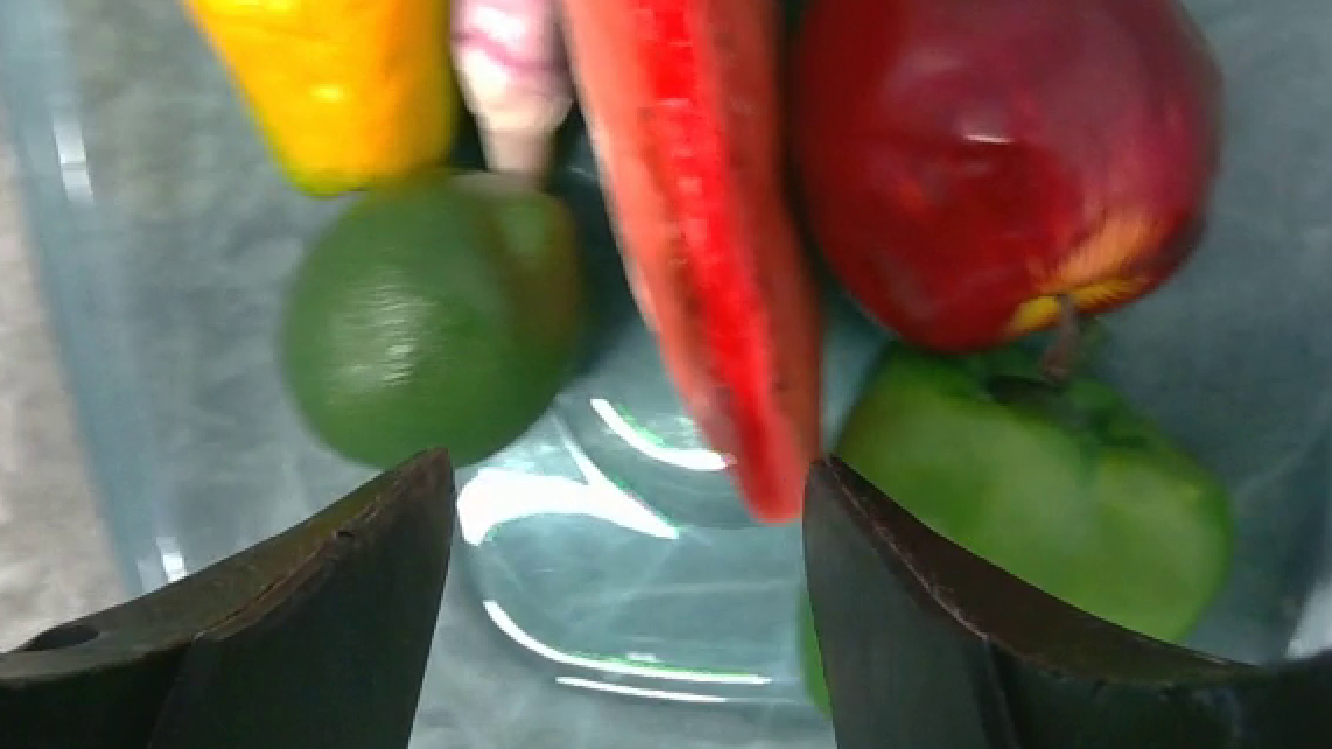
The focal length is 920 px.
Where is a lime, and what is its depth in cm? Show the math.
Position in the image: (432, 311)
Opposite edges: (285, 319), (579, 319)
Size in the image = 579 − 285 = 294 px
Physical size ≈ 6.6 cm
Depth = focal length × physical size ÷ size in the image = 920 × 6.6 ÷ 294 = 20.7 cm
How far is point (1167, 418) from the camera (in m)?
0.21
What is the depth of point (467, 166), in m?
0.23
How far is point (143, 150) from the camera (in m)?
0.28
